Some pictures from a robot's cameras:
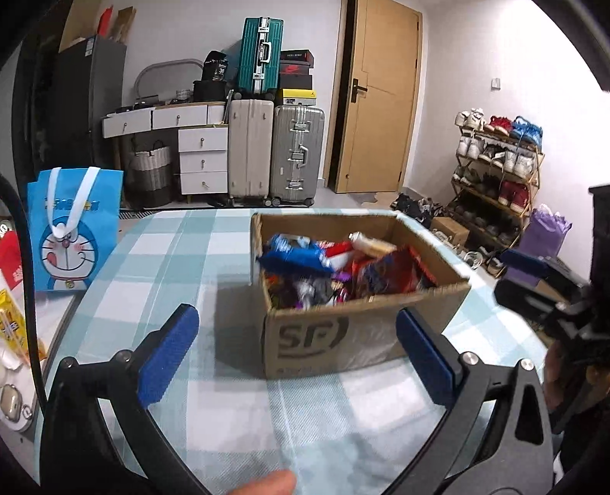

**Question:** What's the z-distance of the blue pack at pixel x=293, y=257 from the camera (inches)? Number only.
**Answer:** 8.2

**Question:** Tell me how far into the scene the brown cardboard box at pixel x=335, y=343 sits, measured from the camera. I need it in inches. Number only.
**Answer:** 7.8

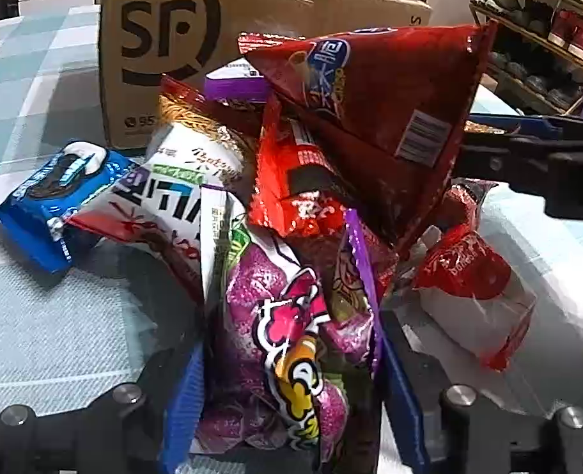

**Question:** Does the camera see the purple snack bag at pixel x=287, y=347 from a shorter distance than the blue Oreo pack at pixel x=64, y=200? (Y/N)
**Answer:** Y

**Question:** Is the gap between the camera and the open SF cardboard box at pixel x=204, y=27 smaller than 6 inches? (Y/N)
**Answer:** N

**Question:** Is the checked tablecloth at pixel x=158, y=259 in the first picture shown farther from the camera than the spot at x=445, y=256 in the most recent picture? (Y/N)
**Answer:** Y

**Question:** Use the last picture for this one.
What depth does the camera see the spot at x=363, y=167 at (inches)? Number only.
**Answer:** 4.8

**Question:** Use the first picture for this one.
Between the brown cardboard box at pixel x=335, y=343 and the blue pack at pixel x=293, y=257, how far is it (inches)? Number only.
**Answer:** 3.4

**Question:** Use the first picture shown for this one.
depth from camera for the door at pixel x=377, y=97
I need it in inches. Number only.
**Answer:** 88.1

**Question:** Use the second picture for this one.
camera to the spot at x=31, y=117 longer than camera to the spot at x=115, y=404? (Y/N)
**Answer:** Y

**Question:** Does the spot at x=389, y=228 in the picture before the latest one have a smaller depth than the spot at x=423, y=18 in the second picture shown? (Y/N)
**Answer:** N

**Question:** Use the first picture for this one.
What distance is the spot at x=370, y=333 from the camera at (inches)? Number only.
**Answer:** 7.9

